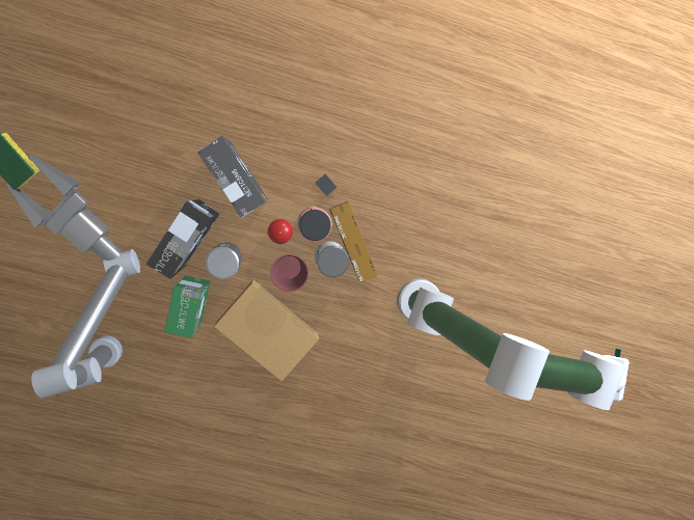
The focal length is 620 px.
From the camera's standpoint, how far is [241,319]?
1459mm

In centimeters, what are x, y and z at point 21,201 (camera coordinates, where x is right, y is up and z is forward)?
(-68.3, 12.2, 131.3)

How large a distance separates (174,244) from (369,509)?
34.08 inches

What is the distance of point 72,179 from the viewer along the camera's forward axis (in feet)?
4.275

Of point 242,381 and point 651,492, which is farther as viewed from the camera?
point 651,492

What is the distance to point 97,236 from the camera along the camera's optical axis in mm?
1307

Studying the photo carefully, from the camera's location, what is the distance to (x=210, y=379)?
1.527 metres

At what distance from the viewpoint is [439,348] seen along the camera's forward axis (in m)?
1.577

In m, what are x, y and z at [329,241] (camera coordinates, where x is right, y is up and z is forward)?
(-0.041, 0.045, 1.507)

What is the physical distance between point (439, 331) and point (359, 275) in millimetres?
275

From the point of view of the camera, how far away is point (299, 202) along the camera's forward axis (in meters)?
1.496

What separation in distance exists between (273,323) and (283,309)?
0.039 metres

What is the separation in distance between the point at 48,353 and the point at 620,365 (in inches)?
49.85

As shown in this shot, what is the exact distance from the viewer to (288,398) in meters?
1.553

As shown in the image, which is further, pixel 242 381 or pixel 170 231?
pixel 242 381

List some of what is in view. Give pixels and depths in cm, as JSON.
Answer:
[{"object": "jar", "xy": [314, 223], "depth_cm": 140.7}, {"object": "box", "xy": [233, 175], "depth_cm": 126.8}, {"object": "can", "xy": [331, 258], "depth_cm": 141.0}]

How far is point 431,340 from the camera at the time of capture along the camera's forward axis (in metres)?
1.572
